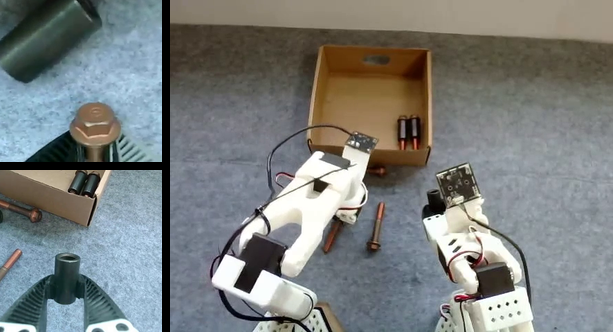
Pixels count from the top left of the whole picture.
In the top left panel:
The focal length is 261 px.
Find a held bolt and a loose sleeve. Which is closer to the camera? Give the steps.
Held bolt: at (94, 126), depth ≈ 10.1 cm
Loose sleeve: at (47, 32), depth ≈ 8.0 cm
Compare the depths: 8.0 < 10.1
Answer: loose sleeve
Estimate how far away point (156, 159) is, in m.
0.100
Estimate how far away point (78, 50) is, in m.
0.098
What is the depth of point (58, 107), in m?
0.111
